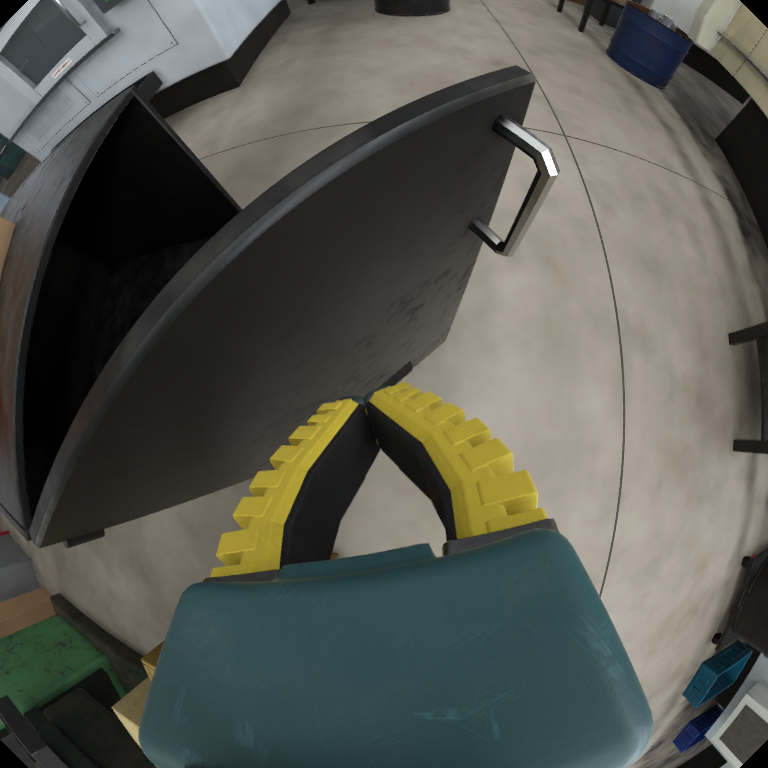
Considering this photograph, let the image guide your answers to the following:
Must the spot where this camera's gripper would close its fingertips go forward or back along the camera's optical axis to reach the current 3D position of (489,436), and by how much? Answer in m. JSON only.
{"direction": "back", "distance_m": 0.052}

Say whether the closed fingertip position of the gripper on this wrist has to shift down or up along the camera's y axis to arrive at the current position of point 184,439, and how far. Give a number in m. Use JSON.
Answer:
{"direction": "down", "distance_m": 0.026}

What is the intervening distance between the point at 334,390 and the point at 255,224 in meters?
0.327

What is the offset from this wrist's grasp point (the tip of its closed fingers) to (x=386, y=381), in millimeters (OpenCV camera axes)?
(10, -22, 543)

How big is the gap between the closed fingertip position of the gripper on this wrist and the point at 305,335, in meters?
0.114

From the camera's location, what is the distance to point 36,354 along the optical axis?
1.273 feet

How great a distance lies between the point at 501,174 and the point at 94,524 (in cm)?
46.2

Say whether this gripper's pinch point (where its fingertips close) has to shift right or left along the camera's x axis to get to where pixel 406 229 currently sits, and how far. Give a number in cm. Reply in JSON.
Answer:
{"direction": "right", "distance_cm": 2.0}

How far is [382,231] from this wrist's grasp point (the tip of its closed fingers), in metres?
0.115

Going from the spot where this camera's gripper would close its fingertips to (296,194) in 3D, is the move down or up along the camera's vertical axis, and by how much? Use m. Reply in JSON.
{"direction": "up", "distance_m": 0.095}

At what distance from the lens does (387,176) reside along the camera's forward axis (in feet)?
0.434

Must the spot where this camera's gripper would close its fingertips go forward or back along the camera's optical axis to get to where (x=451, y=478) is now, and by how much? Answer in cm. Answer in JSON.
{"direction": "back", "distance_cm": 6.3}

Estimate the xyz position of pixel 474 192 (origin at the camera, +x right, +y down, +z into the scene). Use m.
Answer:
(0.069, -0.146, 0.203)

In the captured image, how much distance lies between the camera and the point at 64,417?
1.552 feet

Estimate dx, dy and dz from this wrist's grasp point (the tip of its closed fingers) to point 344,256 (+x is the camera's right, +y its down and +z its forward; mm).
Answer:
(-18, -91, 33)

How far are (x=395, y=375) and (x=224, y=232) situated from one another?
584 mm

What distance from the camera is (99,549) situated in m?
0.955

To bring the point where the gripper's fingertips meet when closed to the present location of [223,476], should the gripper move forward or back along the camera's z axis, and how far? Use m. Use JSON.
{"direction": "forward", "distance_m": 0.238}

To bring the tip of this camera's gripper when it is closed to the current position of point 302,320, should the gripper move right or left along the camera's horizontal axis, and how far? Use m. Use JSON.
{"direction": "left", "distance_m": 0.049}

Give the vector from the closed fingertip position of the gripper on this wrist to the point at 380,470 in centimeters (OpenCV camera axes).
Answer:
(-0.5, 22.6, 72.5)
